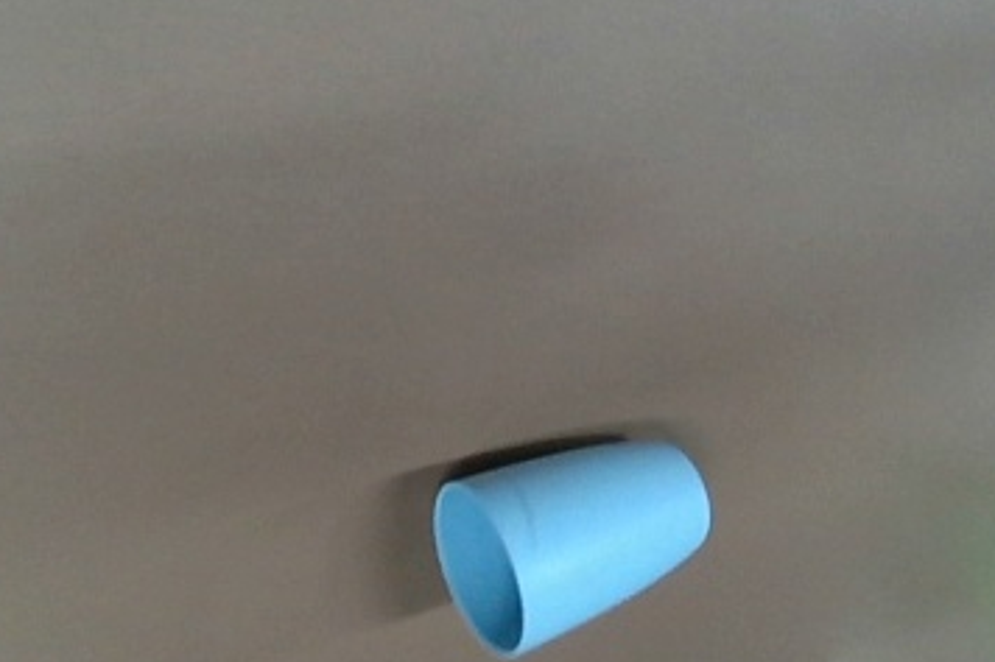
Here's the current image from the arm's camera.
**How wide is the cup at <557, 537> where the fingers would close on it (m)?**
0.069 m wide.

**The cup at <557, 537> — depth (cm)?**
Maybe 43.6 cm.

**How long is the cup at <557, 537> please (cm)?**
That's around 12.0 cm.

